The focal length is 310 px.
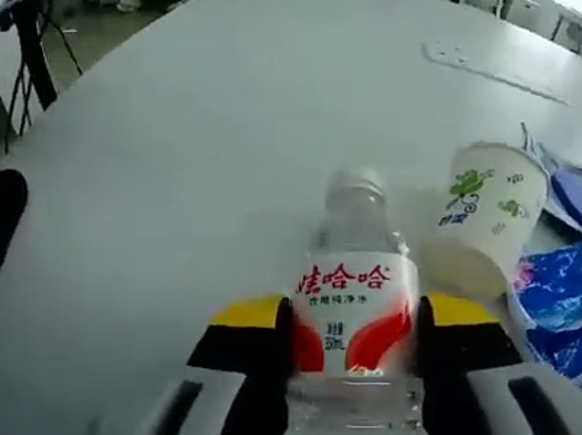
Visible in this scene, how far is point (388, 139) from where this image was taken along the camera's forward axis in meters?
0.250

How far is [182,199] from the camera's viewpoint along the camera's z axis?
20.4cm

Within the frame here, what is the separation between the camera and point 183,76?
0.298 m

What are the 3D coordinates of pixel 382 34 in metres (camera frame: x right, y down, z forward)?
(0.138, -0.293, 0.412)

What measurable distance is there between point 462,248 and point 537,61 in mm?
685

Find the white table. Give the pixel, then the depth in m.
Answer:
(214,110), 0.262 m

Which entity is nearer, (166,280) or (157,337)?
(157,337)

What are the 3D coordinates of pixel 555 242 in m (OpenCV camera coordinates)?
(0.214, 0.033, 0.185)

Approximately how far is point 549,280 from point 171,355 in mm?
231

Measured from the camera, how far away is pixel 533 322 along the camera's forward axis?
0.118 meters

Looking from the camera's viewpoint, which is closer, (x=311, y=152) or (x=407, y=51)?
(x=311, y=152)

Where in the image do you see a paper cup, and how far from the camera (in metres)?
(478, 219), 0.132 metres

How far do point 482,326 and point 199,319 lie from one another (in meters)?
0.136

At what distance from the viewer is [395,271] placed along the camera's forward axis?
0.103m

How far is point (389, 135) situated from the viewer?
0.831ft

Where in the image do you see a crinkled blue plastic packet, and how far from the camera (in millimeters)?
(578, 290), 127 millimeters

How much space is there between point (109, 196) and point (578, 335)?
0.326m

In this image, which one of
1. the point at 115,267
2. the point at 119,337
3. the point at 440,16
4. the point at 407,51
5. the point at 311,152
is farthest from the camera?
the point at 440,16

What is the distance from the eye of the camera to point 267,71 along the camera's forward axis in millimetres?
308

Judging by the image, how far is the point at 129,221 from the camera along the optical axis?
19.0 centimetres

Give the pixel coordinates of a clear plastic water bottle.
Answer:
(354, 363)
